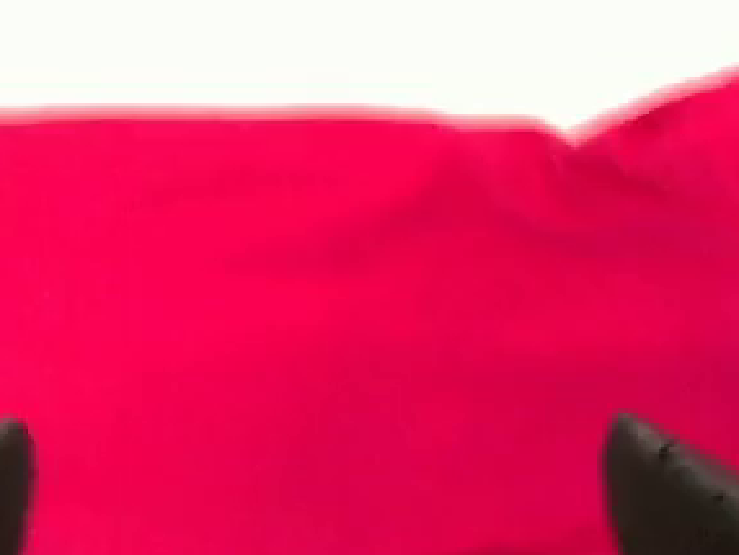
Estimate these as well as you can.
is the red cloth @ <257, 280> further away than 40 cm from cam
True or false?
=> false
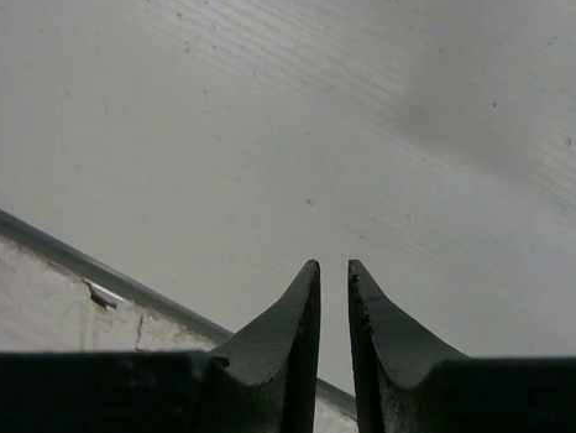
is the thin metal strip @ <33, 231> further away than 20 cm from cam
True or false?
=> true
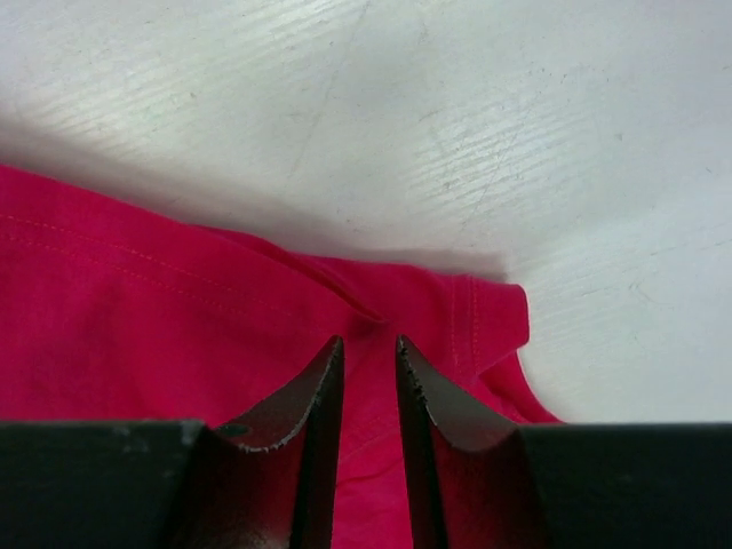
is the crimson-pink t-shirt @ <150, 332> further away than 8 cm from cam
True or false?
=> true
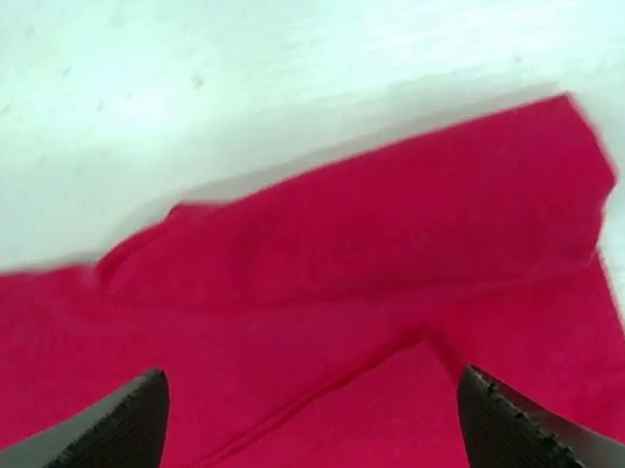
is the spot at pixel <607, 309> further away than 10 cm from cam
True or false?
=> true
